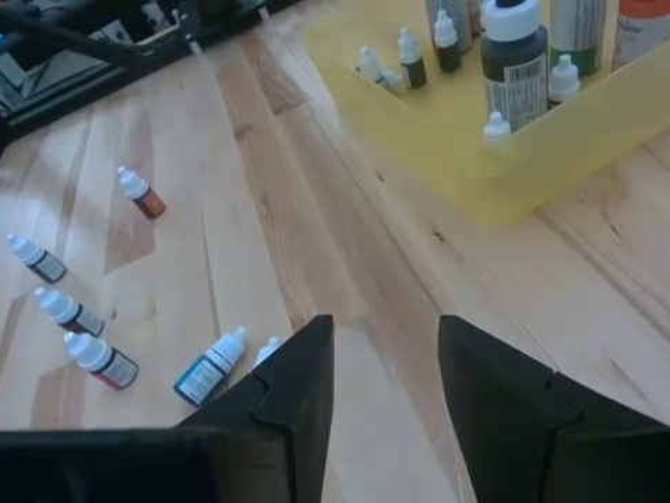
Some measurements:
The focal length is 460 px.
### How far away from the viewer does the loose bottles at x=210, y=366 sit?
approx. 0.245 metres

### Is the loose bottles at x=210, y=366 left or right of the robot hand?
left

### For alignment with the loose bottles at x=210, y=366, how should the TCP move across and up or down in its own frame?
left: 0.083 metres and down: 0.087 metres

